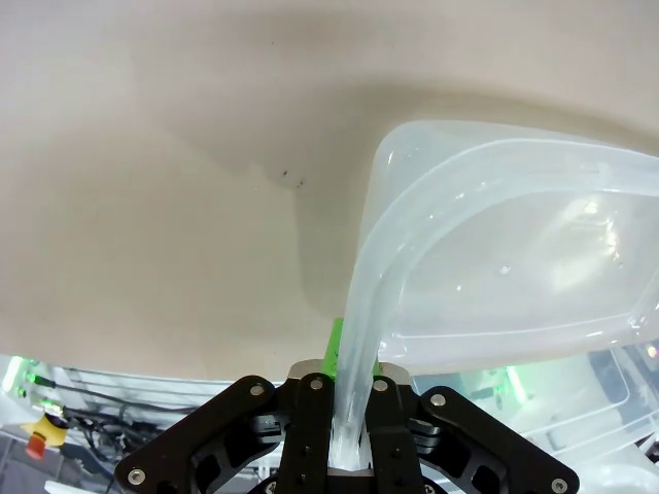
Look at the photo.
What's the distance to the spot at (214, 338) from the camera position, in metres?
0.222m
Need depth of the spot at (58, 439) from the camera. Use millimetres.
497mm
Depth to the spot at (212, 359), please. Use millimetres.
234mm
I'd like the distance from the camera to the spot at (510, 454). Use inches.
3.1in
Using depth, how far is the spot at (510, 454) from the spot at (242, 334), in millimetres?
176mm
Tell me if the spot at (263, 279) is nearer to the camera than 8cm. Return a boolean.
False
